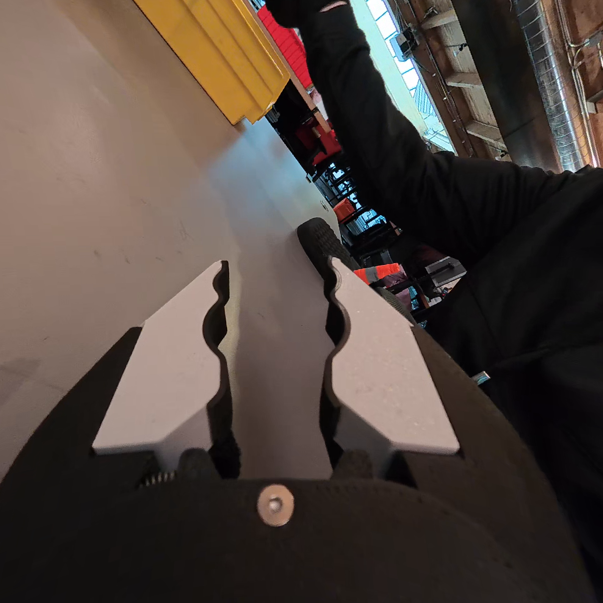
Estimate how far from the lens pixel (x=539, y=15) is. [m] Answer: Roughly 2.917 meters
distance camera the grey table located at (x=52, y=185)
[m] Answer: Roughly 0.148 meters
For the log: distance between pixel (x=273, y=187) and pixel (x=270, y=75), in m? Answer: Roughly 0.148 meters
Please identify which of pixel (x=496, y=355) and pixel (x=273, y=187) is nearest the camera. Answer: Pixel (x=496, y=355)
